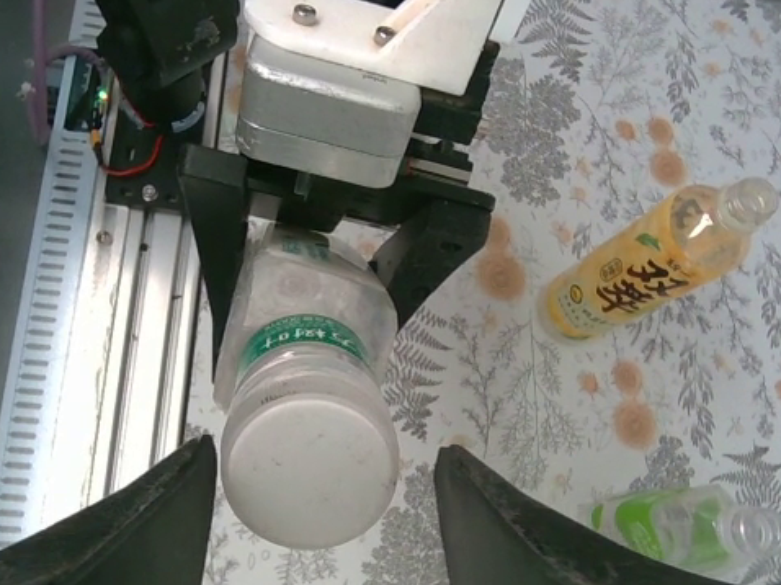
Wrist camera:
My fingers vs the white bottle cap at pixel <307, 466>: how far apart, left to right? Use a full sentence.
The TCP must translate sideways to align with the white bottle cap at pixel <307, 466>, by 3 mm left.
